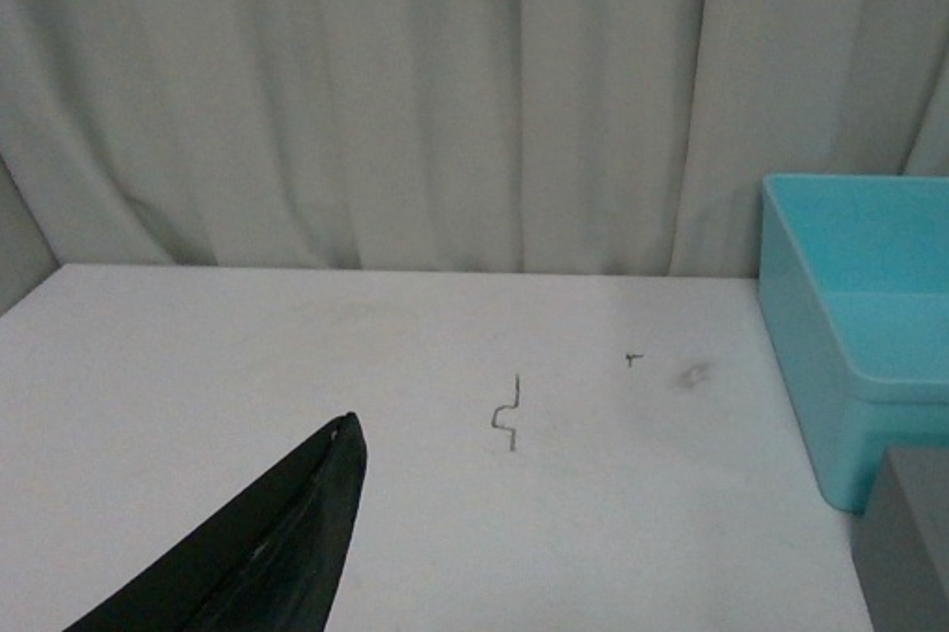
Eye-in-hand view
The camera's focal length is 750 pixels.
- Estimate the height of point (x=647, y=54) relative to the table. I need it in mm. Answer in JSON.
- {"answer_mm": 189}
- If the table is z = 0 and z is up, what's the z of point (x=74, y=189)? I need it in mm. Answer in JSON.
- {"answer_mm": 76}
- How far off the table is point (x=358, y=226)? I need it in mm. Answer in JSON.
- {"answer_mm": 46}
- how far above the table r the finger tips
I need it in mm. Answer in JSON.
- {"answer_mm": 258}
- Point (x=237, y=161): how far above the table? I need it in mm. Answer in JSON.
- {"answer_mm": 105}
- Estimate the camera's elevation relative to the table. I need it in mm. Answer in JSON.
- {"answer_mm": 330}
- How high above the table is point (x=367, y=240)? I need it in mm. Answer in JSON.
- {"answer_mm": 32}
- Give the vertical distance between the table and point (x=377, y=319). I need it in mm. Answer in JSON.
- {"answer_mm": 0}
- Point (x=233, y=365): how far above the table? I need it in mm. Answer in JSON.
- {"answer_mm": 0}
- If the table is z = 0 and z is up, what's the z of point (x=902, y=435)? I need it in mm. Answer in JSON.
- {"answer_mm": 67}
